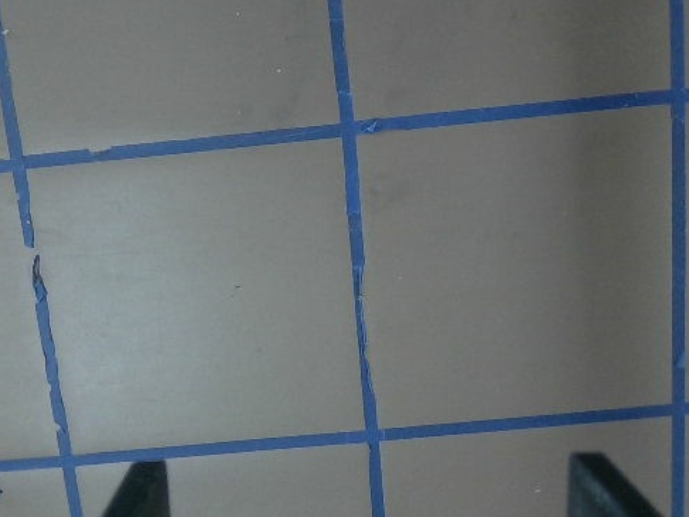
[request] Can you tell how far the surface at x=12, y=176 is from the camera? In centimetres, please.
[reply] 47.4 centimetres from the camera.
[request] Where along the depth axis is the surface at x=541, y=75, counting from the camera? In centimetres, please.
[reply] About 47.1 centimetres from the camera.
[request] Distance from the surface at x=12, y=176 to the surface at x=205, y=455? In centimetres, please.
[reply] I'd say 26.1 centimetres.
[request] For the log: distance between the surface at x=92, y=82 and the surface at x=541, y=75? In centimetres, please.
[reply] Close to 32.1 centimetres.
[request] Can you tell how far the surface at x=205, y=455 is from the camera? In centimetres, please.
[reply] About 52.5 centimetres.
